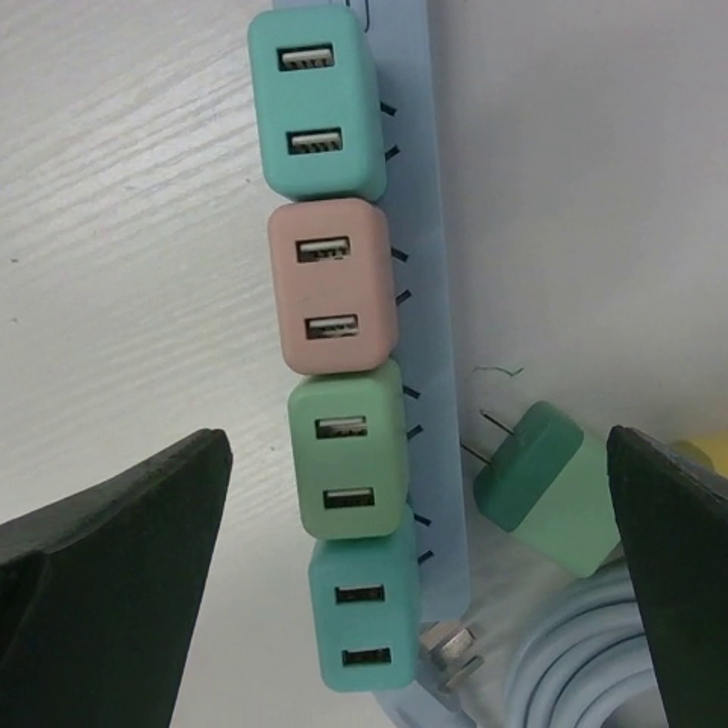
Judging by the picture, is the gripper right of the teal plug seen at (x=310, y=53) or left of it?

right

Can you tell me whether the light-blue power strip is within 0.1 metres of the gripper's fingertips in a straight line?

yes

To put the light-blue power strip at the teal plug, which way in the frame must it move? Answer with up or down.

up

